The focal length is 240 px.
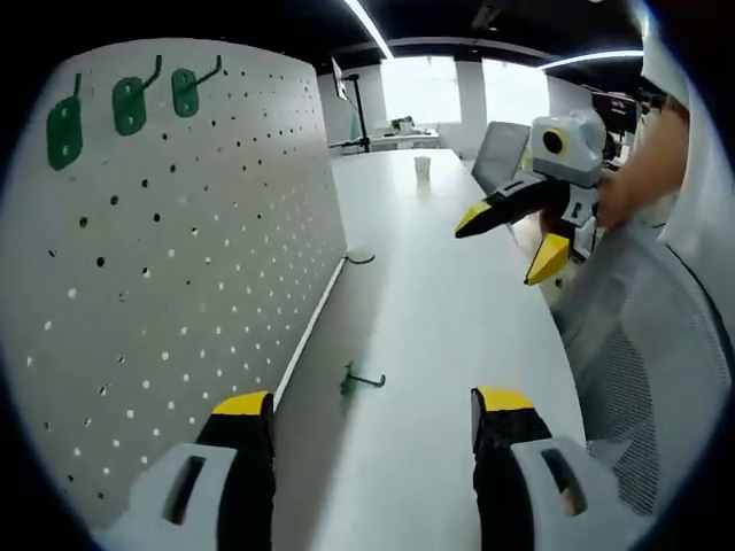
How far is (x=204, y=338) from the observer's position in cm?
15.4

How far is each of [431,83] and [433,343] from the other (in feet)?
19.68

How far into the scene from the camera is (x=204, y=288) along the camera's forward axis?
6.15 inches

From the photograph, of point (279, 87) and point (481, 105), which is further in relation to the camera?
point (481, 105)

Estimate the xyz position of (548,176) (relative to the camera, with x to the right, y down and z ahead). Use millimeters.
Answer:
(188, -111, 189)

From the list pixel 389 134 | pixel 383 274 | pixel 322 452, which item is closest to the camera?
pixel 322 452

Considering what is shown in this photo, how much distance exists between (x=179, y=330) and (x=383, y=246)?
1.367 feet

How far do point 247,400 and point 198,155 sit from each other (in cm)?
17.2

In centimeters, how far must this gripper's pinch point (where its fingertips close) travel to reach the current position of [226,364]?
13.5

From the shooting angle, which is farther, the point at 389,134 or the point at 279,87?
the point at 389,134

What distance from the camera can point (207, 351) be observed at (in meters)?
0.15

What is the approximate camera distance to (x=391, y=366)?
27.3cm

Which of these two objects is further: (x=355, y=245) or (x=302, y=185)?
(x=355, y=245)

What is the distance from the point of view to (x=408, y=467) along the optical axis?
0.575 ft

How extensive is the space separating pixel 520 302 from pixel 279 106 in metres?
0.42

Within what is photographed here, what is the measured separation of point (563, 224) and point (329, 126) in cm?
521.6

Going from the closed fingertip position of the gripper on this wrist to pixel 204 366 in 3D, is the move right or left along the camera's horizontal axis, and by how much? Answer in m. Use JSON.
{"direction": "left", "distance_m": 0.128}

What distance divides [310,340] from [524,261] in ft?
1.32

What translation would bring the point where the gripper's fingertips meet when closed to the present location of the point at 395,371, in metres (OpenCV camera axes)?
(0.031, 0.054, 0.143)

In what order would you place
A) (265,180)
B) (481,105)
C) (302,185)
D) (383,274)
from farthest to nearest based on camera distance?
(481,105)
(383,274)
(302,185)
(265,180)

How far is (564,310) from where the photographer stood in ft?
0.91

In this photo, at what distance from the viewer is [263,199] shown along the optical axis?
221 millimetres

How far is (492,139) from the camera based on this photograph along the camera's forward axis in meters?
0.91

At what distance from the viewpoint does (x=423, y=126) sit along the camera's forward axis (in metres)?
4.59

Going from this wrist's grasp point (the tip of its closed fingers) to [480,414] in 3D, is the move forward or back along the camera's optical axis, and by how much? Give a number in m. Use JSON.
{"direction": "back", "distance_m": 0.045}

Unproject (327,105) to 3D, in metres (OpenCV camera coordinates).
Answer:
(-0.883, -3.610, 3.995)

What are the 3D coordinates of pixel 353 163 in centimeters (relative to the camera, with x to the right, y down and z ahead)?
(-11.1, -73.2, 139.7)
